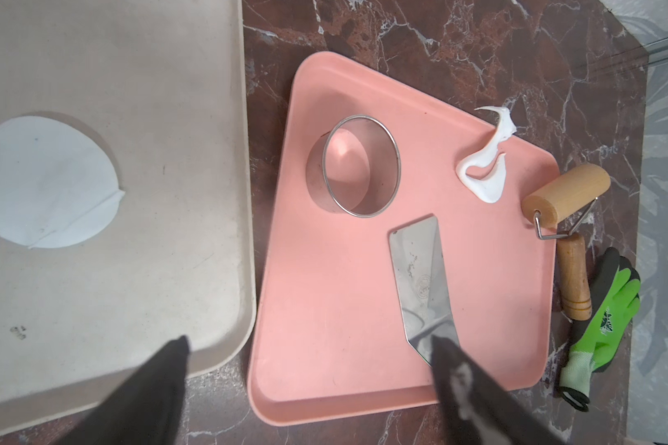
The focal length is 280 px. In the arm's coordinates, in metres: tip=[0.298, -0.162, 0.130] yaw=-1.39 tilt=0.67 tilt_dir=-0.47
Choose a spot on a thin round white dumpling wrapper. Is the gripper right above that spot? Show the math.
Thin round white dumpling wrapper: at (40, 181)
Going straight down, the gripper lands at: (238, 279)
Offset right in the image ≈ -0.109 m
Offset up in the image ≈ 0.062 m
Image right, in the arm's axes = (cos(yaw), sin(yaw)) = (cos(-1.39), sin(-1.39)) = (0.180, -0.984)
Image up, in the arm's axes = (-sin(yaw), cos(yaw)) = (0.984, 0.180)
Move = offset right · image right + offset up · image up = -0.109 · (0.180, -0.984) + 0.062 · (0.984, 0.180) = (0.041, 0.118) m
Target = tip + move = (0.298, -0.162) + (0.041, 0.118) = (0.339, -0.044) m
Length of the move = √(0.041² + 0.118²) = 0.125 m
Lined up (within 0.02 m)? 0.125 ≥ 0.02, so no
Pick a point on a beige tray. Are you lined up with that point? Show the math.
Beige tray: at (154, 57)
Going straight down, the gripper lands at: (238, 279)
Offset right in the image ≈ -0.055 m
Offset up in the image ≈ 0.139 m
Image right, in the arm's axes = (cos(yaw), sin(yaw)) = (cos(-1.39), sin(-1.39)) = (0.180, -0.984)
Image up, in the arm's axes = (-sin(yaw), cos(yaw)) = (0.984, 0.180)
Move = offset right · image right + offset up · image up = -0.055 · (0.180, -0.984) + 0.139 · (0.984, 0.180) = (0.127, 0.079) m
Target = tip + move = (0.298, -0.162) + (0.127, 0.079) = (0.425, -0.083) m
Length of the move = √(0.127² + 0.079²) = 0.150 m
Lined up (within 0.02 m)? 0.150 ≥ 0.02, so no
